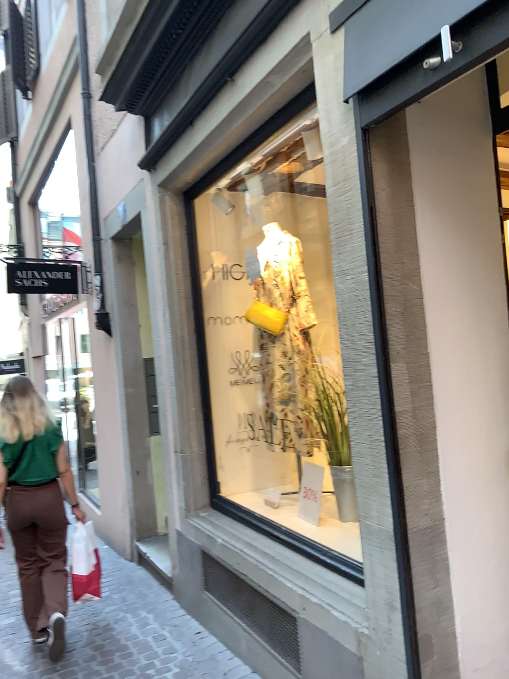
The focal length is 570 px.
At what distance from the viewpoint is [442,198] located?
195 cm

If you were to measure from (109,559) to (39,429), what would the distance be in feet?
6.27

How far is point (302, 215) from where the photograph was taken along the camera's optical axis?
14.5 ft

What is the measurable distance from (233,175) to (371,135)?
1.52 metres

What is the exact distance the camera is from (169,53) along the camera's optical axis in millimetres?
3033

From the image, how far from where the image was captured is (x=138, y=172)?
13.1 ft

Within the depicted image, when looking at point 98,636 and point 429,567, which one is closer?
point 429,567

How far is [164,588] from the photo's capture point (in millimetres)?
3998

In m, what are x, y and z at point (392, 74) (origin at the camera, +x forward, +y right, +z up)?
(1.60, 0.39, 0.74)

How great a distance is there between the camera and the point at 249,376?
3.83m

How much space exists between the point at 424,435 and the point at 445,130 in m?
1.05

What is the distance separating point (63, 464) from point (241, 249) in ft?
5.78

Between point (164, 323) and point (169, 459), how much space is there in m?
0.87

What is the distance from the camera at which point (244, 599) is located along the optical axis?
2.89 metres

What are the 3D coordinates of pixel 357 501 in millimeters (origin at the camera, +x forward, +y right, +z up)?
(1928, 349, -558)

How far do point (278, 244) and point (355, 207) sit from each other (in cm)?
158

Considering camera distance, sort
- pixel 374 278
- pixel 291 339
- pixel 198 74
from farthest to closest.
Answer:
pixel 291 339 → pixel 198 74 → pixel 374 278

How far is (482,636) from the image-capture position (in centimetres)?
191

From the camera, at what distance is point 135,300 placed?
15.9ft

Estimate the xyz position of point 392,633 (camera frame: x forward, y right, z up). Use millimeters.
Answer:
(1820, 440, -953)

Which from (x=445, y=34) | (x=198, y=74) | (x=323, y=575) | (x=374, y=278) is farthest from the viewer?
(x=198, y=74)

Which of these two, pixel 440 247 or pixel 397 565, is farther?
pixel 440 247

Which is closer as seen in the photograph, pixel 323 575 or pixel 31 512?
pixel 323 575
